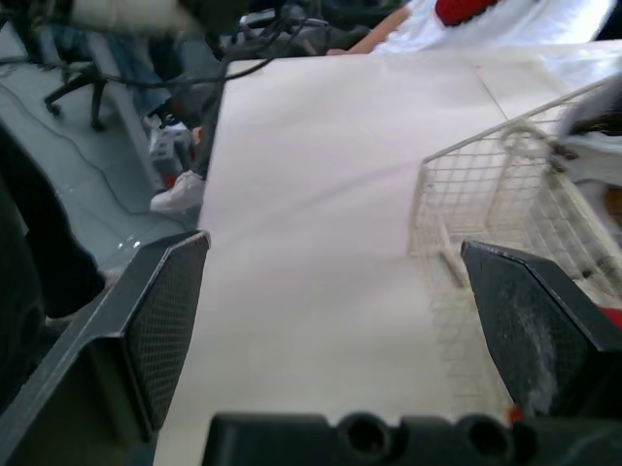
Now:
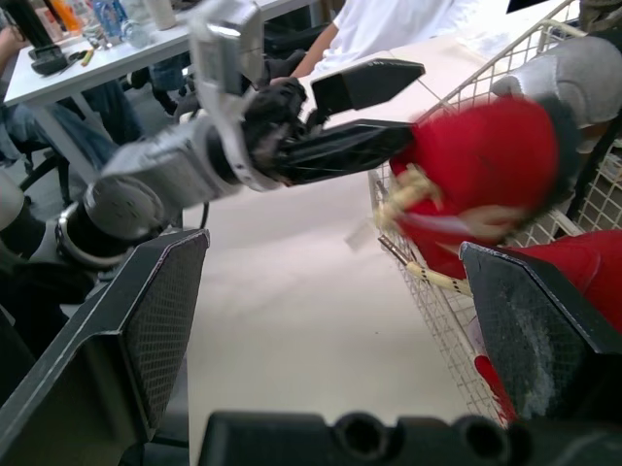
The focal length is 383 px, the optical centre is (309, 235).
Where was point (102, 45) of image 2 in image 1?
out of view
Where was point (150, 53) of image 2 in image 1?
out of view
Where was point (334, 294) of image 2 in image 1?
[352, 287]
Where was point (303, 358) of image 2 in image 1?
[307, 345]
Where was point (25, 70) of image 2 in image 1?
out of view
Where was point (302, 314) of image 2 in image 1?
[315, 299]
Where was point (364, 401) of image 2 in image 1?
[362, 407]
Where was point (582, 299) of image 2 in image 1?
on the gripper
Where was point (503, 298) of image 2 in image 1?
on the gripper
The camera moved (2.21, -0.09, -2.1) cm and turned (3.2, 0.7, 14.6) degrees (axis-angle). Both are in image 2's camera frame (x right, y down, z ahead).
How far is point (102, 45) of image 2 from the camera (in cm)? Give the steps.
Match in image 1: out of view, so can't triangulate
Depth by eye ≈ 113.3 cm
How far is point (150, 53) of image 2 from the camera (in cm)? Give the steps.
Match in image 1: out of view, so can't triangulate
Depth by eye ≈ 102.7 cm
